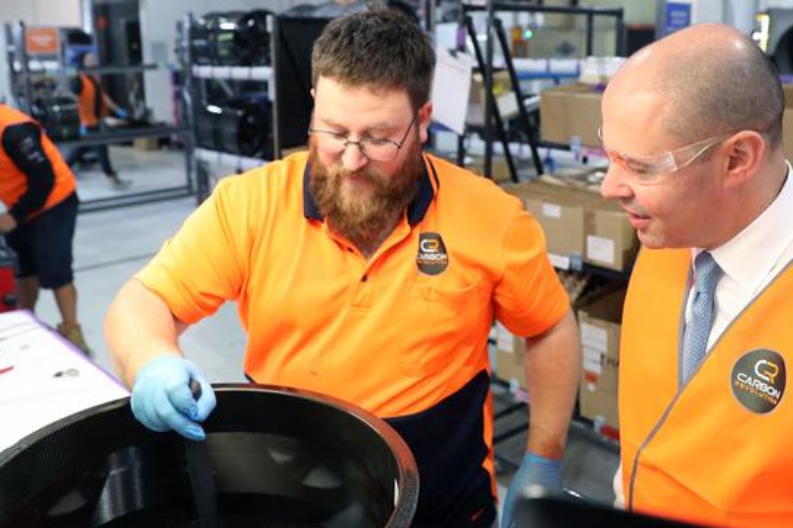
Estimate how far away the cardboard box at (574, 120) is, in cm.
350.6
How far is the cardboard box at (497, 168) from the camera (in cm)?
455.9
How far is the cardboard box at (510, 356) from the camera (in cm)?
359.4
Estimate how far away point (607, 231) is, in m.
3.078
